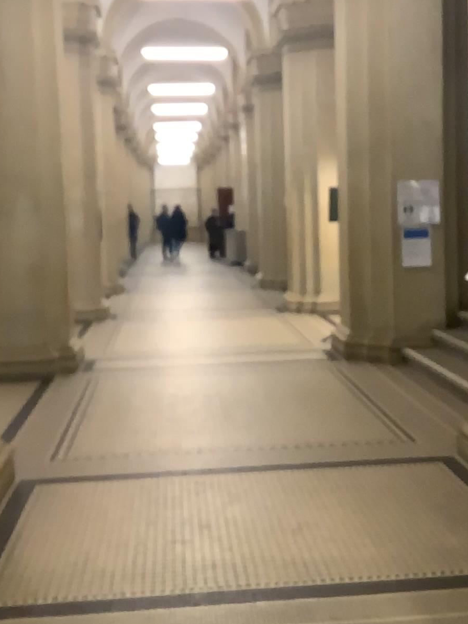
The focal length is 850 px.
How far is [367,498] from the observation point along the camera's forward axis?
4.53 metres

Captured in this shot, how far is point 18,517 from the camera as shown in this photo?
4.39 m

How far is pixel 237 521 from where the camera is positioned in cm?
427

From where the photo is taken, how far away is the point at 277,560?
3.82 m

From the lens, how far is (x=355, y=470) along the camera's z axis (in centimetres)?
495

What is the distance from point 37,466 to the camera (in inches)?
200

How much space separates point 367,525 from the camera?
13.7 ft
